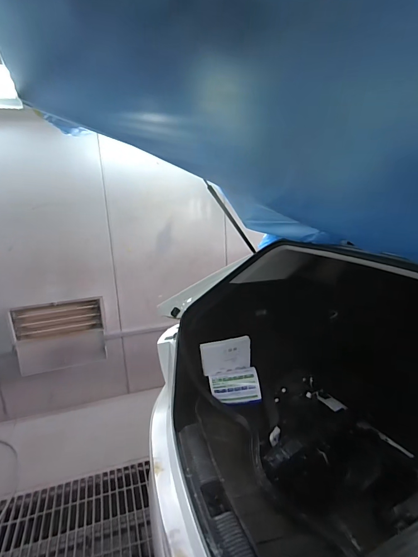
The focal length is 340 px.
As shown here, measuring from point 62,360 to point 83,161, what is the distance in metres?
1.46

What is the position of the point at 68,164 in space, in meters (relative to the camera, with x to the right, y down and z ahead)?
(-0.995, -0.813, 2.408)

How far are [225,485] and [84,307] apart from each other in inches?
73.04

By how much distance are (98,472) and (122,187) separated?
6.268 ft

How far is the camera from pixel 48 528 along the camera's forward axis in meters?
1.66

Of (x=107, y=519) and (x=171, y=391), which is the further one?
(x=107, y=519)

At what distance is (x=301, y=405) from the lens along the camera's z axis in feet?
4.79

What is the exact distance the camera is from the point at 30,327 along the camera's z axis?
2.43 m

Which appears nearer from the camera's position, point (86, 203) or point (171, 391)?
point (171, 391)

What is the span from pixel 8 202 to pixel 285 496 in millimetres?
2382

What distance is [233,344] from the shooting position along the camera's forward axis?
149.7 cm

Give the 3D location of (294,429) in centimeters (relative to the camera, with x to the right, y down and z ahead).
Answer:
(34.8, 61.5, 137.9)

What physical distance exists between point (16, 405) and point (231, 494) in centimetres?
197.8

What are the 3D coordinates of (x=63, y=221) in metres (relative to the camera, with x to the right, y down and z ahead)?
(-1.063, -0.413, 2.474)

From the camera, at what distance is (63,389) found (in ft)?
8.30

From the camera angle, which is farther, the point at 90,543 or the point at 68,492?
the point at 68,492

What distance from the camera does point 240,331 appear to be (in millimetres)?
1529

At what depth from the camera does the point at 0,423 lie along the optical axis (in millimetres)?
2338

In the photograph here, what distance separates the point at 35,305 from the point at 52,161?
1028mm

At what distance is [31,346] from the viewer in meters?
2.44

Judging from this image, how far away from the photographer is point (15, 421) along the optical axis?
7.567 feet

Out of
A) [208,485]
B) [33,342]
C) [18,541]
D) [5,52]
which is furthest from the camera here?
[33,342]

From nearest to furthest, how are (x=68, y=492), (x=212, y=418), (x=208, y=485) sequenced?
(x=208, y=485) < (x=212, y=418) < (x=68, y=492)
